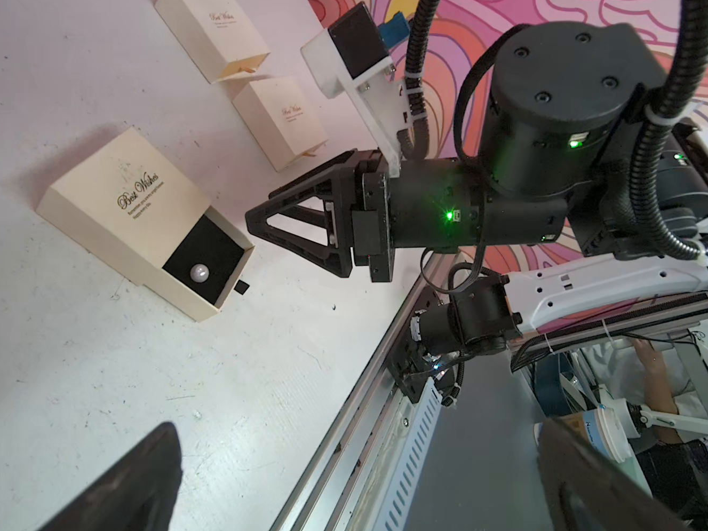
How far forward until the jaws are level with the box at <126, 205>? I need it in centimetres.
17.2 centimetres
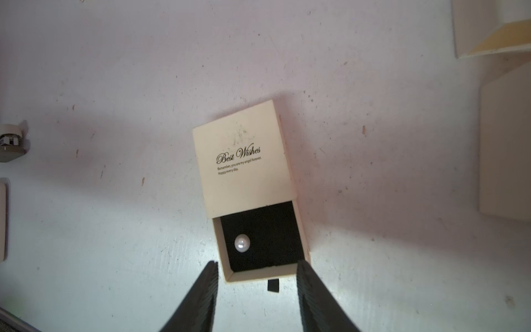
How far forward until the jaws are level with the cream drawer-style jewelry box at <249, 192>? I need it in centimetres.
6.9 centimetres
